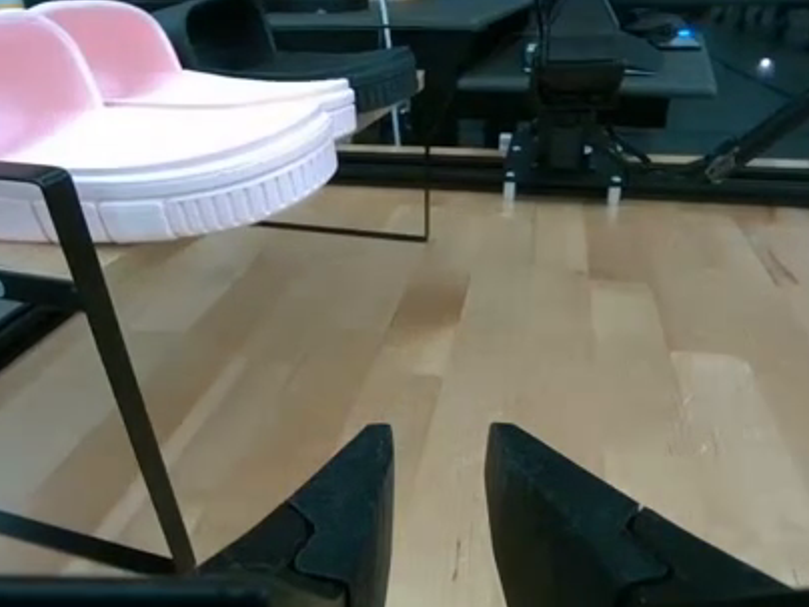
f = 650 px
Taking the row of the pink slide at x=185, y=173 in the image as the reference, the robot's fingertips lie below it.
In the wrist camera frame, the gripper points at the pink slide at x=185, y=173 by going up.
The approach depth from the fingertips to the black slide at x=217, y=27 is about 14 inches.
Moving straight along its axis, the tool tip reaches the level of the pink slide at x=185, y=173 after 5 inches.
